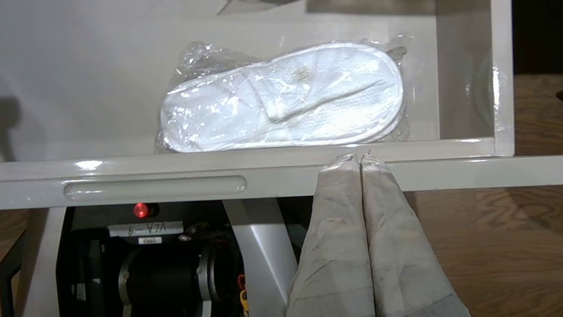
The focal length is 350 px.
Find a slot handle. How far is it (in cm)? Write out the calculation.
Location: (154, 187)
Opposite edges: (64, 194), (246, 186)
Size in pixels = √((246 - 64)² + (194 - 186)²) = 182 px
Physical size ≈ 11.7 cm
Depth = focal length · physical size / size in pixels = 350 · 11.7 / 182 = 22.5 cm
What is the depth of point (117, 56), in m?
0.407
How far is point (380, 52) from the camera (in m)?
0.363
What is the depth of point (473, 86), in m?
0.291
